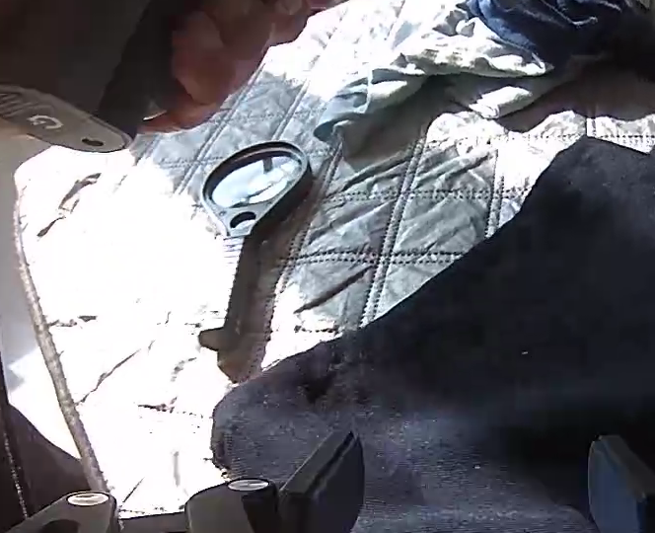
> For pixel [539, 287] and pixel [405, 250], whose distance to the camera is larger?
pixel [405, 250]
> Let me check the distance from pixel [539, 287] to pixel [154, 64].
19.0 cm
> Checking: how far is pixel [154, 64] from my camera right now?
17.5 cm
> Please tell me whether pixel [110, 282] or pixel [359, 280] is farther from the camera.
pixel [110, 282]
